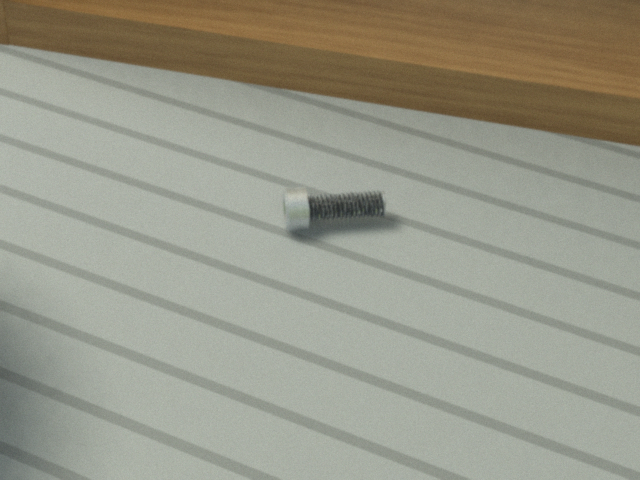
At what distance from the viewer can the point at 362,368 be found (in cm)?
41.4

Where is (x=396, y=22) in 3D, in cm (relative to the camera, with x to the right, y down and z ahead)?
(2.5, -7.1, 52.3)

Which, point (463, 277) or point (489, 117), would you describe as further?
point (489, 117)

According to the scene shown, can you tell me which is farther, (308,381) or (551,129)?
(551,129)

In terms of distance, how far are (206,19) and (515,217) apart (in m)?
0.13

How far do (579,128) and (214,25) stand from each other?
123 millimetres

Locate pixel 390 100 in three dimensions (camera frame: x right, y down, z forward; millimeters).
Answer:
(23, -45, 513)

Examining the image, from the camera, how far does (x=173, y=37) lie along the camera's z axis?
1.713 ft

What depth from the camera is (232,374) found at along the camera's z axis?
1.350 ft

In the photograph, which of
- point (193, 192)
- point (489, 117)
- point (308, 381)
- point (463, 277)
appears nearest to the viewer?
point (308, 381)

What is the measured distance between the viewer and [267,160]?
48.9 centimetres

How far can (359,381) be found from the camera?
0.41 metres

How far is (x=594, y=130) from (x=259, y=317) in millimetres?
134

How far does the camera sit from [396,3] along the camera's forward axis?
20.97 inches

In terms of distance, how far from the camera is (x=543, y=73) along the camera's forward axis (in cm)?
49.8

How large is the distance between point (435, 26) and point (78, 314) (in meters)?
0.16

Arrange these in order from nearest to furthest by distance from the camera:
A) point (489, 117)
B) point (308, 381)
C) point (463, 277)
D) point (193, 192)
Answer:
point (308, 381) < point (463, 277) < point (193, 192) < point (489, 117)

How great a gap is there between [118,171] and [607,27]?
0.17 metres

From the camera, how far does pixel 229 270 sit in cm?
44.6

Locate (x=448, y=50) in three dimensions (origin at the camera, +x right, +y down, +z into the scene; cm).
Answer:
(4.1, -6.0, 50.9)

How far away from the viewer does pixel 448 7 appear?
531 millimetres

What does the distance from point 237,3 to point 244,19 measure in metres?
0.01

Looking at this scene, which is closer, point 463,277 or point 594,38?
point 463,277
